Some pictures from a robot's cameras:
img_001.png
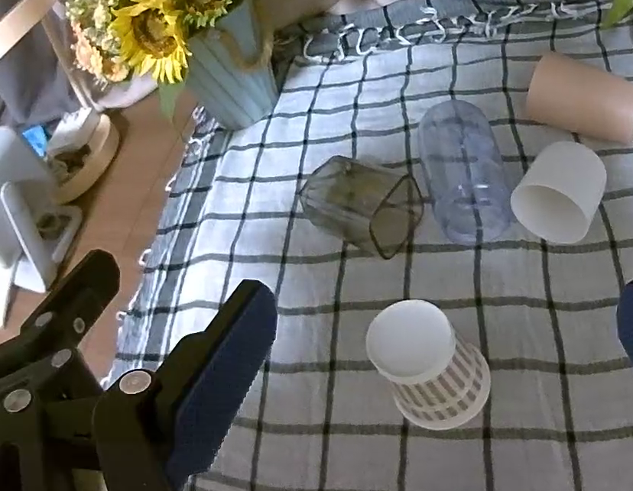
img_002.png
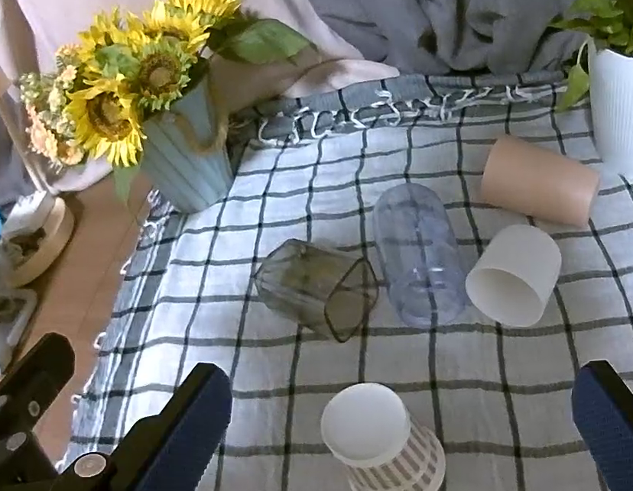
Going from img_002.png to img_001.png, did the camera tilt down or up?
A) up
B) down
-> B) down
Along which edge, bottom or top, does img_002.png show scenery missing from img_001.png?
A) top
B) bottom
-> A) top
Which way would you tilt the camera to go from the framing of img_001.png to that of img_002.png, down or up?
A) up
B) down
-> A) up
